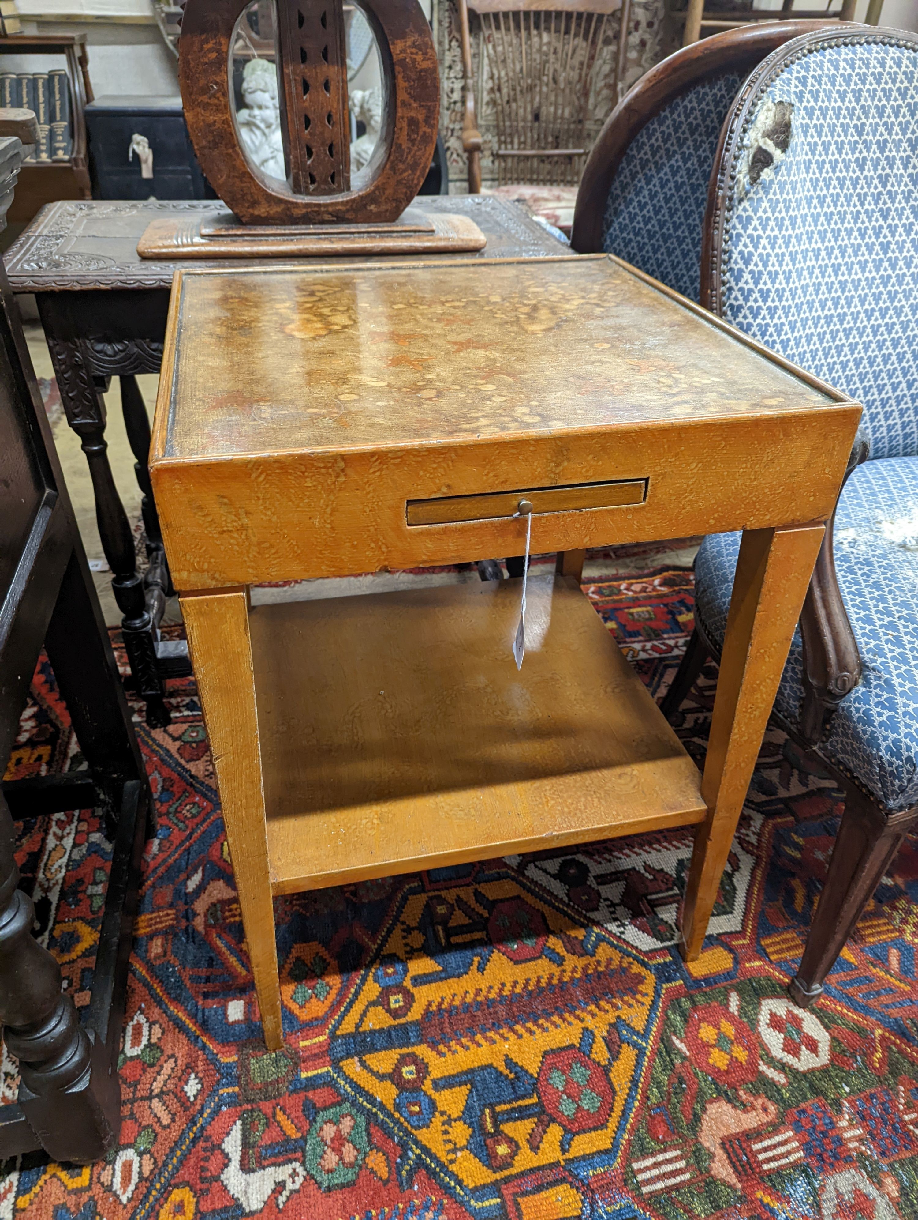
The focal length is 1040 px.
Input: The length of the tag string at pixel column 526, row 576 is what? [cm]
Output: about 12.5 cm
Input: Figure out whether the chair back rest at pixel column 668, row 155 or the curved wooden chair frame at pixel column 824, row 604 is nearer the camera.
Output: the curved wooden chair frame
